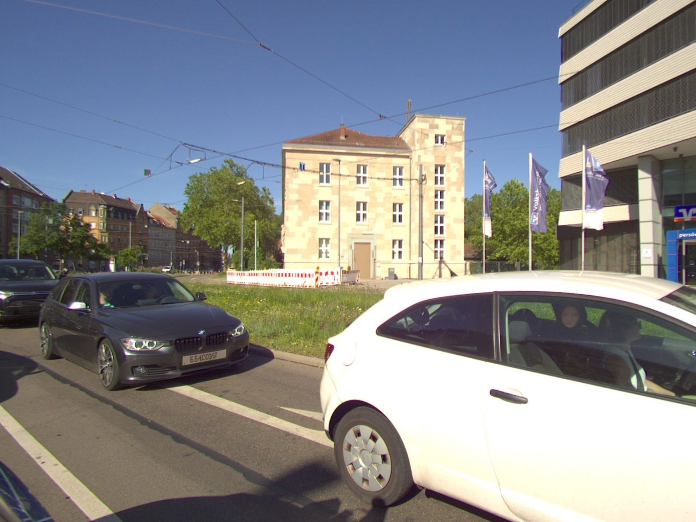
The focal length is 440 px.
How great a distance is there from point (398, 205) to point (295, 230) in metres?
10.4

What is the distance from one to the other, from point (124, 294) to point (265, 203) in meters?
61.4

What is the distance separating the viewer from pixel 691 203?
91.1 ft

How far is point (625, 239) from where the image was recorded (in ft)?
105

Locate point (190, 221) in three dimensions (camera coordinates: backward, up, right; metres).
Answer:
(-60.99, 5.23, -21.40)

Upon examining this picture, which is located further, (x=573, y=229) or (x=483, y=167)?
(x=573, y=229)

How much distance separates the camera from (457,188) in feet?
140

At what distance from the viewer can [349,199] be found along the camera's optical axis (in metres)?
42.7

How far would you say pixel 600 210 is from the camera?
20879 mm

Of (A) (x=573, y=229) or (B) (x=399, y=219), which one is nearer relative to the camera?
(A) (x=573, y=229)

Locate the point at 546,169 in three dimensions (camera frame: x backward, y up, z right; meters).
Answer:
(-22.21, 4.51, 10.06)

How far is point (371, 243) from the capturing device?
42.8 m

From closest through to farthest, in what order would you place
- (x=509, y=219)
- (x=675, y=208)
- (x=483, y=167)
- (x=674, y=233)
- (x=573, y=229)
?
(x=483, y=167)
(x=674, y=233)
(x=675, y=208)
(x=573, y=229)
(x=509, y=219)

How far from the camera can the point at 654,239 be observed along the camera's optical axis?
27858 millimetres

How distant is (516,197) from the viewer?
65.7 meters

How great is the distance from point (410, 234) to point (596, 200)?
23002 mm

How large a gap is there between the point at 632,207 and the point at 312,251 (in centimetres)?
2602

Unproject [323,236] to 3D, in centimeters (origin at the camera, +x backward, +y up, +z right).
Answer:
(-4213, 227, -235)

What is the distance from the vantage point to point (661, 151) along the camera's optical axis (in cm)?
2683

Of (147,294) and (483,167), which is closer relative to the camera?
(147,294)

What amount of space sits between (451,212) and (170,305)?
127 ft

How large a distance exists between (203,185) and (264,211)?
1004 cm

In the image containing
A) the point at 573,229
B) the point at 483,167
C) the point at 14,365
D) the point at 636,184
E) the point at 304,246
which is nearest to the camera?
the point at 14,365
